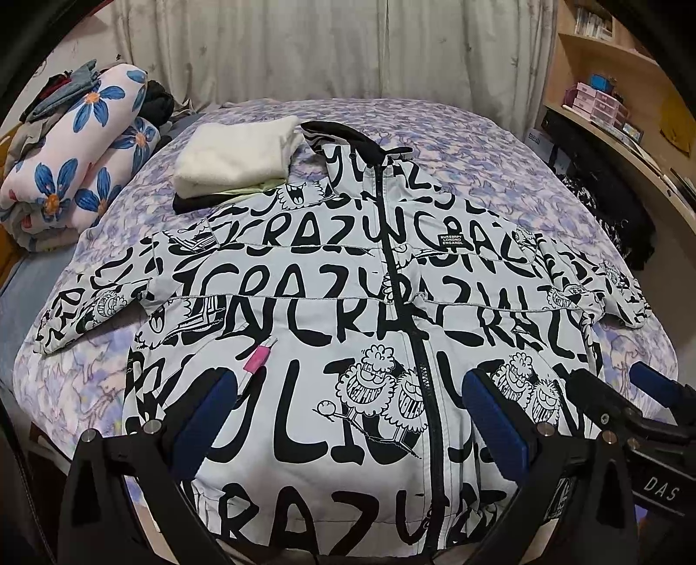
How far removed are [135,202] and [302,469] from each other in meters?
0.742

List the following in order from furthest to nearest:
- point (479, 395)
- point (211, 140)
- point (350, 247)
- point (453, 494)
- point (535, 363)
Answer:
point (211, 140) > point (350, 247) > point (535, 363) > point (453, 494) > point (479, 395)

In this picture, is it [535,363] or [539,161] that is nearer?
[535,363]

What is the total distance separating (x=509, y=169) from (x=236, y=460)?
91.0 centimetres

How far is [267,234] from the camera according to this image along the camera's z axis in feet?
1.336

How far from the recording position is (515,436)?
6.1 cm

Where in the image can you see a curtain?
(331, 48)

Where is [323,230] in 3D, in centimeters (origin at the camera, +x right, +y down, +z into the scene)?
(-3.7, -10.6, 42.9)

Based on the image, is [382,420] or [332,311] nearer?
[382,420]

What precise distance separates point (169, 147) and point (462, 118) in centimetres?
121.5

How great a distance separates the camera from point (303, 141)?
2.220ft

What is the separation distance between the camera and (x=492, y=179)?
1.920ft

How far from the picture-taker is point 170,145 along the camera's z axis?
0.743 meters

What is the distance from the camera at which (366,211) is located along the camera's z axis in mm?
462

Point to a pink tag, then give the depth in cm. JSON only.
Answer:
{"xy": [258, 359], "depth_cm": 25.6}

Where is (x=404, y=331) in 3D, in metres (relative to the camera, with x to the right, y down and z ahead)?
(0.067, 0.042, 0.302)

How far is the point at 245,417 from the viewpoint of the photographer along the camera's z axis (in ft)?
0.696

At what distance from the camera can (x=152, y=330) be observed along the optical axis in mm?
284

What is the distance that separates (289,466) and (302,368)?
0.102m

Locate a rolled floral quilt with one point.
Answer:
[83,152]
